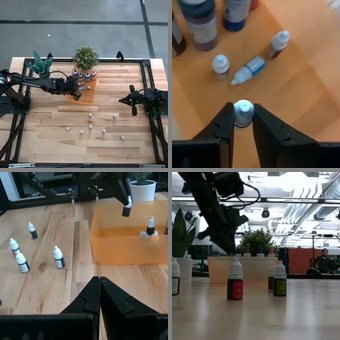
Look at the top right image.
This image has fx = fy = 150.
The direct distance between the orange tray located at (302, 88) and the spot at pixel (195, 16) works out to 16 centimetres.
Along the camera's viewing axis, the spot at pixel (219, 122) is 7 centimetres out.
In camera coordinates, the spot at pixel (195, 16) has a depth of 13 centimetres.
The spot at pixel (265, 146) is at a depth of 8 centimetres.
